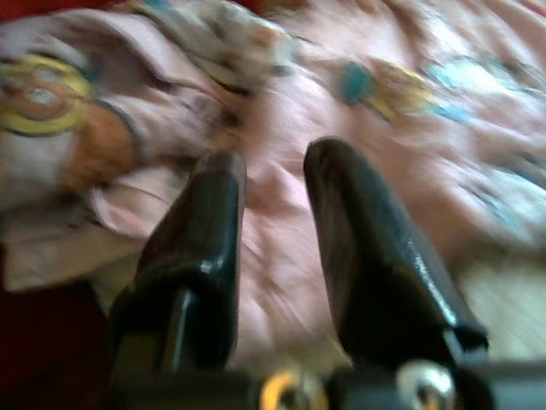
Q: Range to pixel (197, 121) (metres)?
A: 0.345 m
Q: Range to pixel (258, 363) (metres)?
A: 0.270 m
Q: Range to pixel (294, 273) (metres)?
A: 0.279 m
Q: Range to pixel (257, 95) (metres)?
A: 0.340 m
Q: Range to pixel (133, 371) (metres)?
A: 0.062 m
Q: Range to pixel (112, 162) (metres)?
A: 0.308 m
